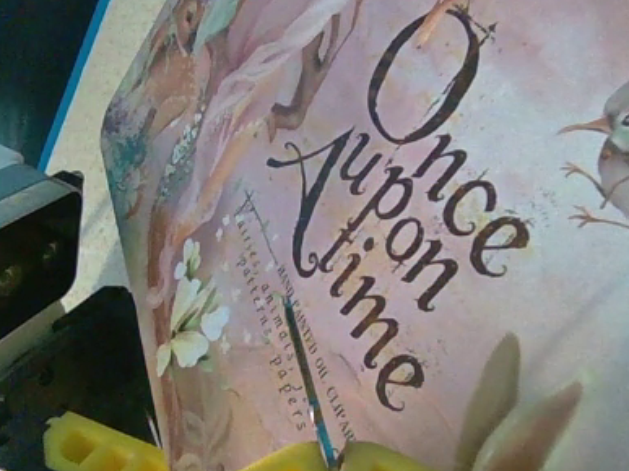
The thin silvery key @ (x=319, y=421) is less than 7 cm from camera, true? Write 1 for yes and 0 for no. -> 0
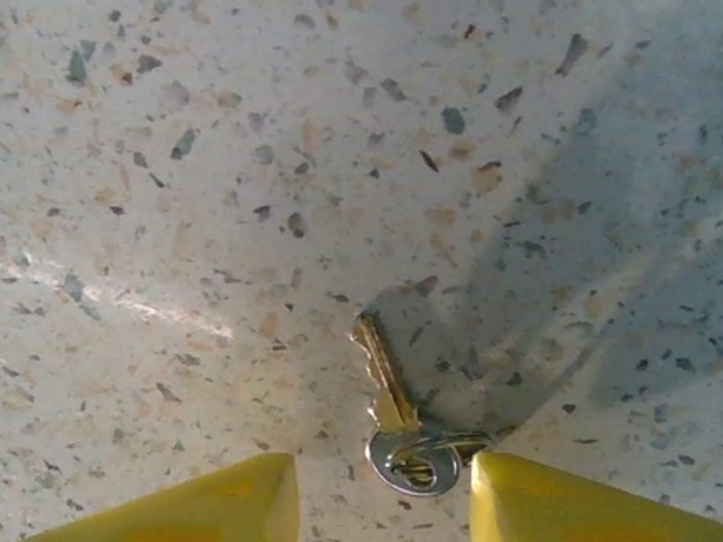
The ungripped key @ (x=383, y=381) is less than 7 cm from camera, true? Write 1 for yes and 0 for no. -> 0
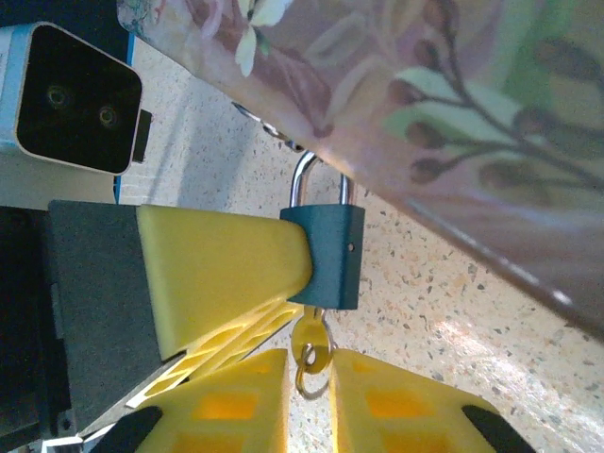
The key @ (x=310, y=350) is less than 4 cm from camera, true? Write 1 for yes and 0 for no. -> 0
